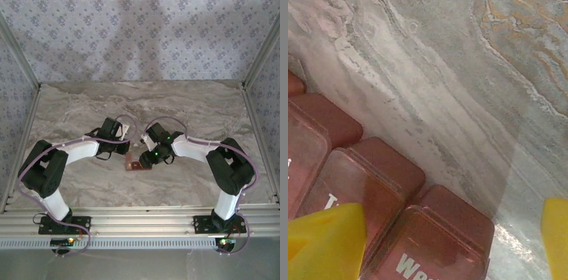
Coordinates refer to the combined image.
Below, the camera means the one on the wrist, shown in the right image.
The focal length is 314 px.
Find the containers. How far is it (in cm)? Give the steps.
Location: (353, 181)
Edges: (323, 166), (395, 218)
Span in pixels = √((395 − 323)² + (218 − 166)²) = 89 px
True span ≈ 2.8 cm
Distance = focal length × true span ÷ span in pixels = 314 × 2.8 ÷ 89 = 9.9 cm
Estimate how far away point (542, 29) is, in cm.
9.5
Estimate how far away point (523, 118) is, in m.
0.10
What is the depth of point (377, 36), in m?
0.11
